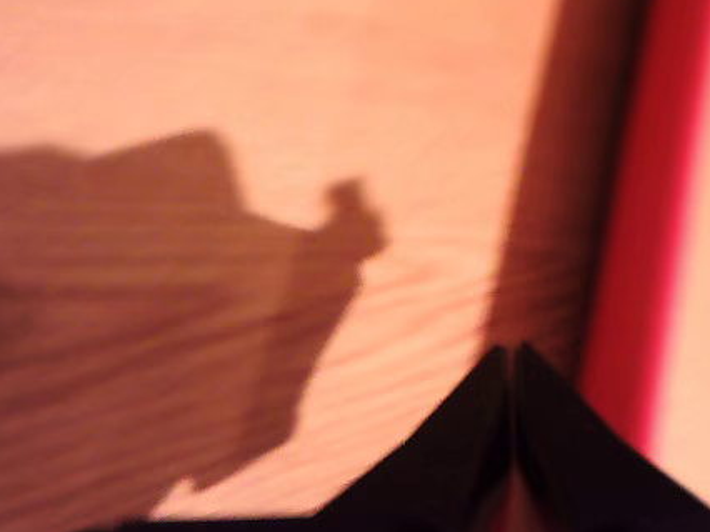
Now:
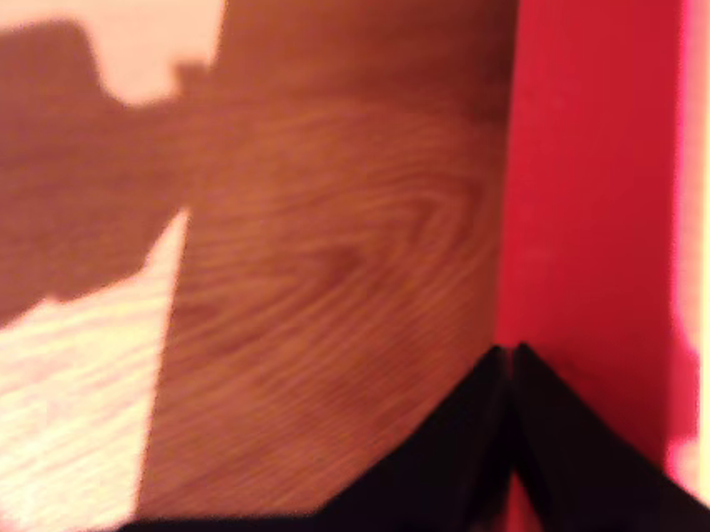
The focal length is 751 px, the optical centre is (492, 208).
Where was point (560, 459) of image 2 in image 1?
on the gripper
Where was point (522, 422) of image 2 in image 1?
on the gripper
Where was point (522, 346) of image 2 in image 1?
on the gripper
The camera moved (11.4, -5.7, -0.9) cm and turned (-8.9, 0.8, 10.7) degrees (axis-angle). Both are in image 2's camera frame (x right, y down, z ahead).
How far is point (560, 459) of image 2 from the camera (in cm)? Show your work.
Same point in image 1: it moves with the camera, so can't triangulate
Estimated depth ≈ 9.1 cm
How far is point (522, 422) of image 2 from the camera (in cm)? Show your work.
Same point in image 1: it moves with the camera, so can't triangulate
Estimated depth ≈ 10.7 cm
